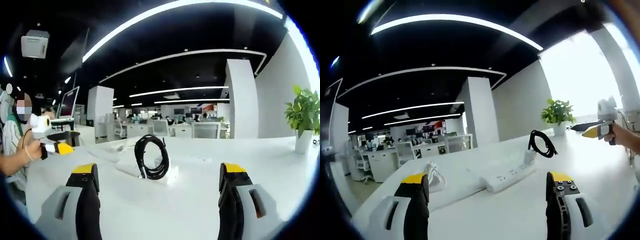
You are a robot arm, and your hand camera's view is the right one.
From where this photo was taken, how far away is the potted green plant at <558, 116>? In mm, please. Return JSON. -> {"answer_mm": 760}
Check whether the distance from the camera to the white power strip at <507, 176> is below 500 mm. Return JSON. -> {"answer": true}
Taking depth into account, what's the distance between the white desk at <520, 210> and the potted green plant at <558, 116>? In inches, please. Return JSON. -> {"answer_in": 34.4}
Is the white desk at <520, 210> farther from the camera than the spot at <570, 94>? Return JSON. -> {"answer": false}
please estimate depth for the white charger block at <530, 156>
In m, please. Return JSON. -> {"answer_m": 0.321}
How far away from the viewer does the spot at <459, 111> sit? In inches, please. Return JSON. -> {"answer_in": 210.3}
